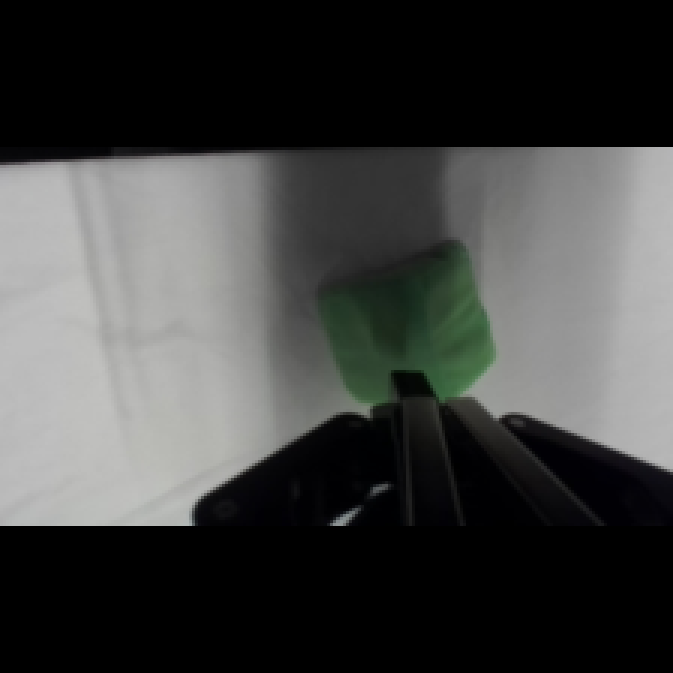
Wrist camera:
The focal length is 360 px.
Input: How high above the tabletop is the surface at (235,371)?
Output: Its height is 0.0 centimetres.
